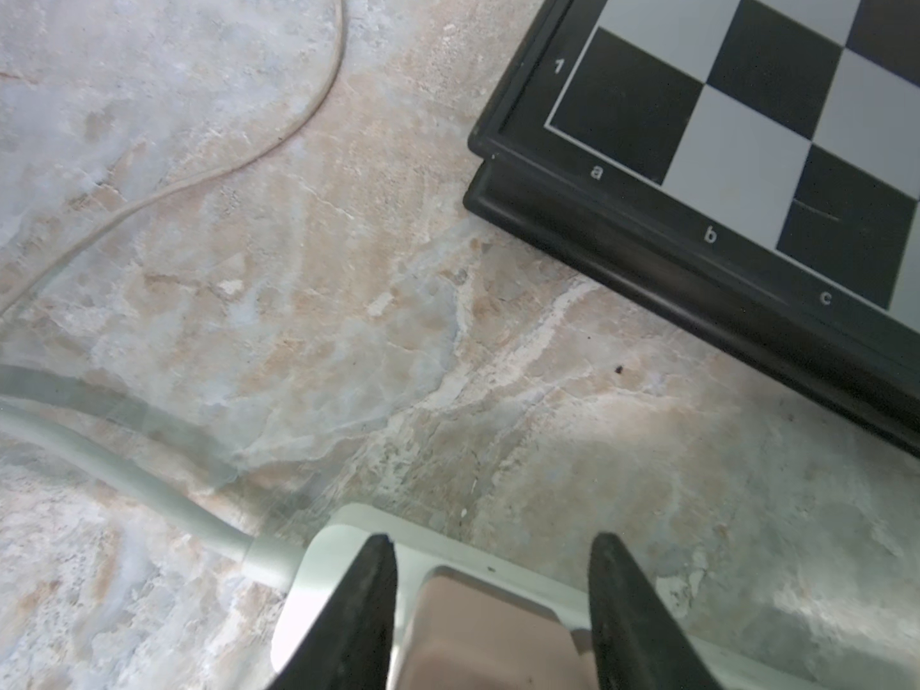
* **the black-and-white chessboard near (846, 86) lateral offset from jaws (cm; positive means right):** 11.8
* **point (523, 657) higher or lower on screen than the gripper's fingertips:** lower
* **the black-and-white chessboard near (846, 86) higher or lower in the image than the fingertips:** higher
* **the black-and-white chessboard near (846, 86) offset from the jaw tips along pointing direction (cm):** 9.5
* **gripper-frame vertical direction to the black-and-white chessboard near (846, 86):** up
